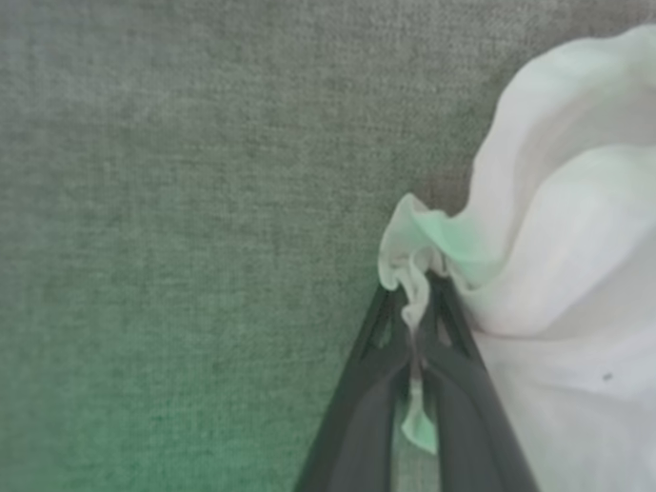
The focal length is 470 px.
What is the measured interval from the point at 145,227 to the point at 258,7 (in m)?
0.052

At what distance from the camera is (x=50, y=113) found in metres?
0.103

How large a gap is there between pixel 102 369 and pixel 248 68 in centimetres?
7.0

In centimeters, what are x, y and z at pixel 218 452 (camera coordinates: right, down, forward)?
(-2.3, 4.5, 11.2)

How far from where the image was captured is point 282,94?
0.329ft

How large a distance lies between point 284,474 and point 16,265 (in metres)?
0.071

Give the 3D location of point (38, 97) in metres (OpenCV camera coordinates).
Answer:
(-0.058, -0.030, 0.103)

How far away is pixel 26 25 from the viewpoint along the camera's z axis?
10.1cm

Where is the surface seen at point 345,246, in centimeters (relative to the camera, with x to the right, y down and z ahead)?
(0.4, 0.0, 10.4)

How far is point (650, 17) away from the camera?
9.4cm

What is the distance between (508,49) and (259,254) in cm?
7.1

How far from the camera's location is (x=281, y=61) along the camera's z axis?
0.099 m

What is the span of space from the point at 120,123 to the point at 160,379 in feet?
0.178

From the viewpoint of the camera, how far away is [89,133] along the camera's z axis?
0.339ft

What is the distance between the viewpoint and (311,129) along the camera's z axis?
0.101m

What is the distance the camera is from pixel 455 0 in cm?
9.6

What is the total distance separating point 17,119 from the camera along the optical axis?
0.104 meters

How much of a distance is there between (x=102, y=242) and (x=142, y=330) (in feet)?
0.066
